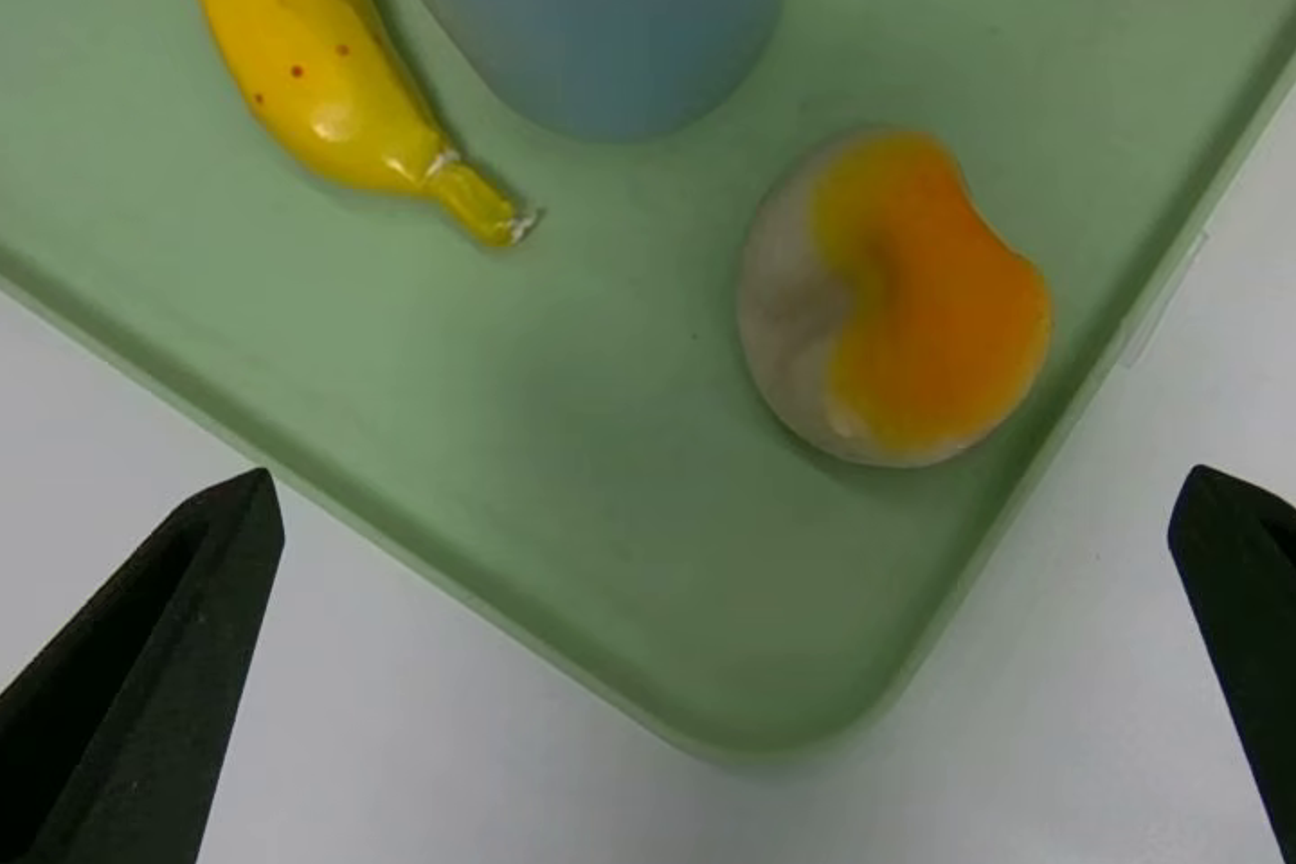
Operator: Which horizontal direction in the frame leads the round pale fruit at <895, 308> to the matte green tray at <495, 398>?
A) right
B) left
Robot: B)
Operator: Direction check: does moving the banana at <319, 74> to the round pale fruit at <895, 308> mean going left or right in the image?
A) right
B) left
Robot: A)
Operator: Suppose the fingers open to 2.3 cm. Is the round pale fruit at <895, 308> narrow enough to slip between them?
A) No
B) Yes
Robot: A)
Operator: To be placed on the round pale fruit at <895, 308>, does the banana at <319, 74> have to go down or up in the frame?
A) up
B) down
Robot: B)
Operator: In image coordinates, must the banana at <319, 74> move up or down to reach the matte green tray at <495, 398>?
A) down
B) up
Robot: A)
